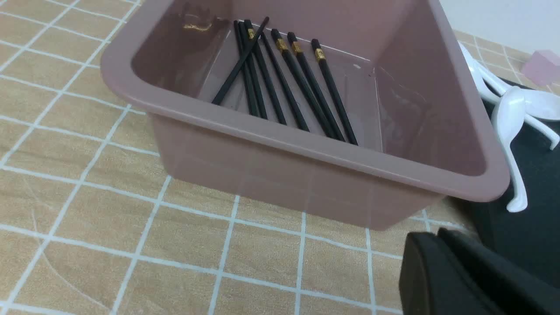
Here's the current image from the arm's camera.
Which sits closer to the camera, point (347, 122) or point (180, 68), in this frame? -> Point (180, 68).
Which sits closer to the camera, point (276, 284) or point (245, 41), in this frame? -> Point (276, 284).
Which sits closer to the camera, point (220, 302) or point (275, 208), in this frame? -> Point (220, 302).
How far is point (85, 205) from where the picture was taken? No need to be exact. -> About 234 mm.
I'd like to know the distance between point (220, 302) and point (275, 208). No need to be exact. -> About 76 mm.
